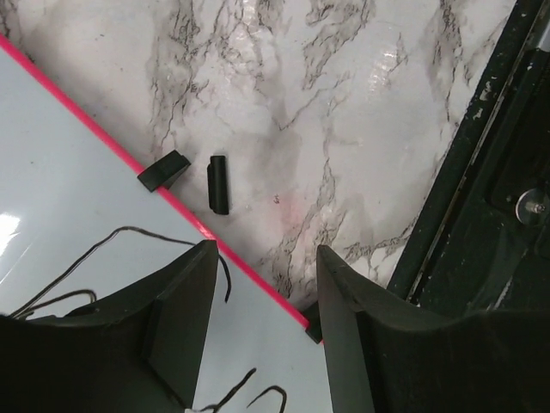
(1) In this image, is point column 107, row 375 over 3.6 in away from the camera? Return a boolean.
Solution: false
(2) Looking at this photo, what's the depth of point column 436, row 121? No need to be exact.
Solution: 9 in
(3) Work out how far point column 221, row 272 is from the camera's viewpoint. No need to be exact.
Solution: 9 in
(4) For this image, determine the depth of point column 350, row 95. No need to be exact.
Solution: 9 in
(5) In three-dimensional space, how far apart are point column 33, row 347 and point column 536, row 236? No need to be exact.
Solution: 12 in
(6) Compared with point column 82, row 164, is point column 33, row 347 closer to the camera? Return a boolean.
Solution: true
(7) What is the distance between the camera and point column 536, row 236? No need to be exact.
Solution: 10 in
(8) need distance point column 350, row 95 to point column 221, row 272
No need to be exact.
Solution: 6 in
